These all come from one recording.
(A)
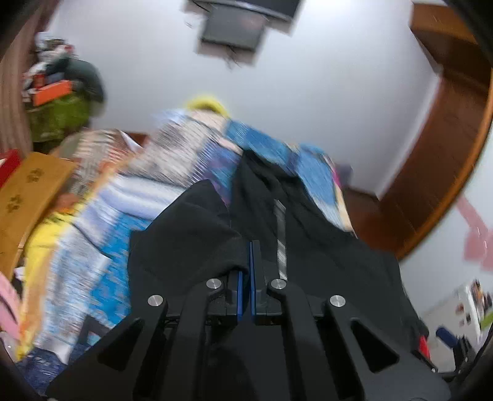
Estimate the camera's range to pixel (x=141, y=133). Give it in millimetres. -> 715 mm
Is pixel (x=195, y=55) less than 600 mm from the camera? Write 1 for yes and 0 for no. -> 0
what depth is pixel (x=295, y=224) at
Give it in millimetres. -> 344 mm
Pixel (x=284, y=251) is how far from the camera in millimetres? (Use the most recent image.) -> 330 mm
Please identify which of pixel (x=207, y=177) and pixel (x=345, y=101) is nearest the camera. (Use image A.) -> Pixel (x=207, y=177)
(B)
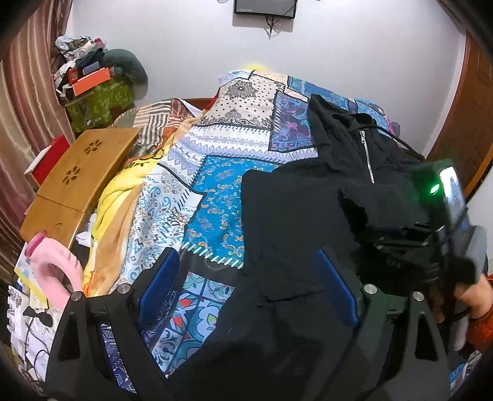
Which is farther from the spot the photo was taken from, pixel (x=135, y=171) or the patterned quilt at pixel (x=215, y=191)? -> The patterned quilt at pixel (x=215, y=191)
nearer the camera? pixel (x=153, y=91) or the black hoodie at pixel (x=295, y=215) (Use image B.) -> The black hoodie at pixel (x=295, y=215)
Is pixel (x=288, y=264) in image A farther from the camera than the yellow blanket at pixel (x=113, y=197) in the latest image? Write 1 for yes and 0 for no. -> 1
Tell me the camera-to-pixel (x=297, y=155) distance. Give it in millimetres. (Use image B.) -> 417 mm
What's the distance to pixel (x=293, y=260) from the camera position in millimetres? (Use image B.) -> 224 mm
